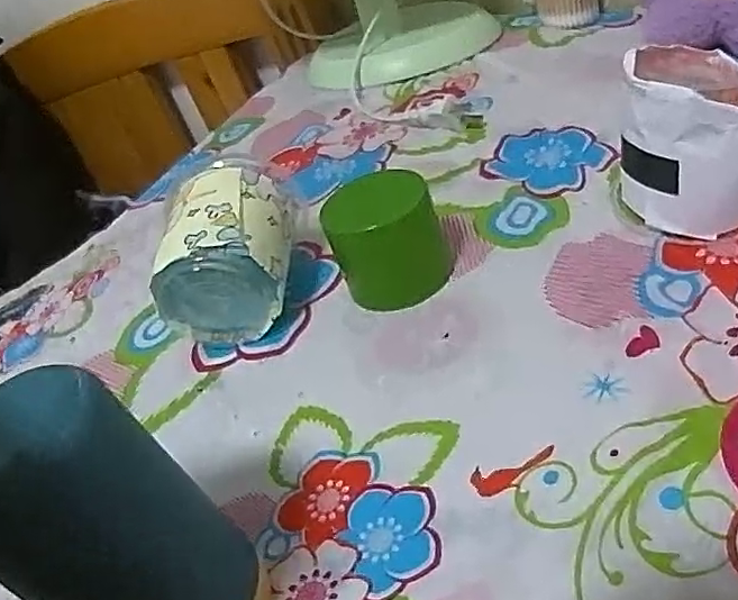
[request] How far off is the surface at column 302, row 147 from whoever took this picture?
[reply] Seen from the camera, the surface at column 302, row 147 lies at a depth of 501 mm.
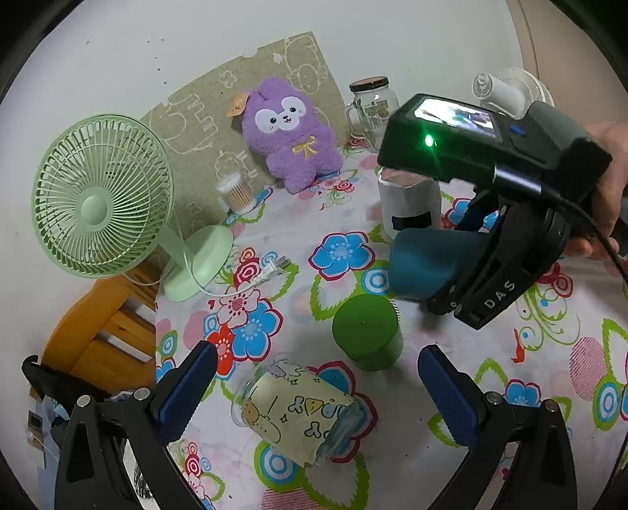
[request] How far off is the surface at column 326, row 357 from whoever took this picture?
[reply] Seen from the camera, the surface at column 326, row 357 lies at a depth of 216 mm.
